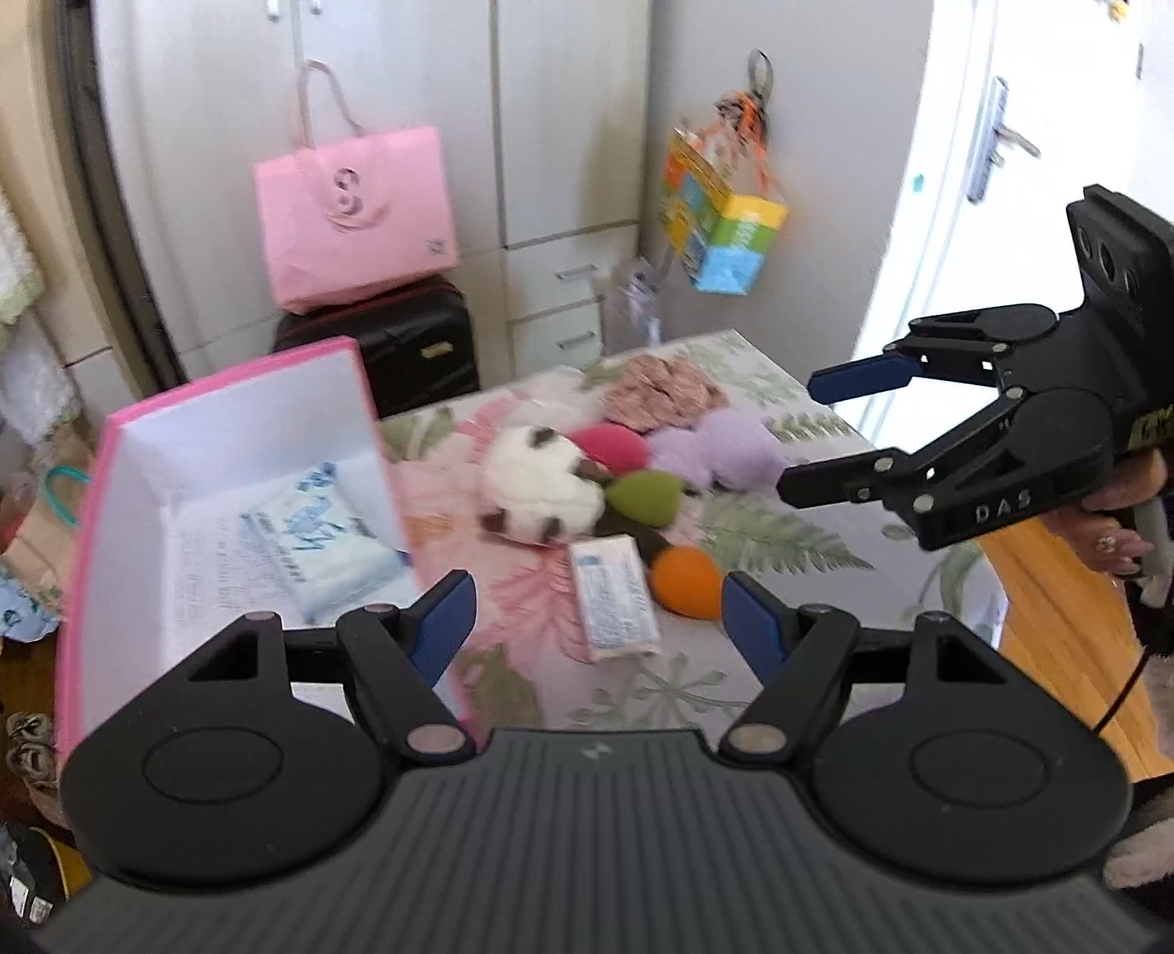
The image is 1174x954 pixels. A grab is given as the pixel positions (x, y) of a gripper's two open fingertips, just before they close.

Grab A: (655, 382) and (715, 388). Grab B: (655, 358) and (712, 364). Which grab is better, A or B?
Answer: A

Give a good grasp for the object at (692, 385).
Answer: [[656, 381], [714, 390]]

